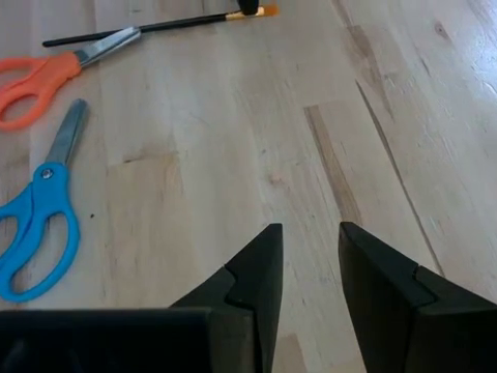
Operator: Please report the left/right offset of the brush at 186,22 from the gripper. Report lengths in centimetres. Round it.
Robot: 9 left
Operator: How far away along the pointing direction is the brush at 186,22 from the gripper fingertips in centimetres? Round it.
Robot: 19
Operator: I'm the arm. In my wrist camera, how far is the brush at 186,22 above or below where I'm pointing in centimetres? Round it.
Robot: 8 up
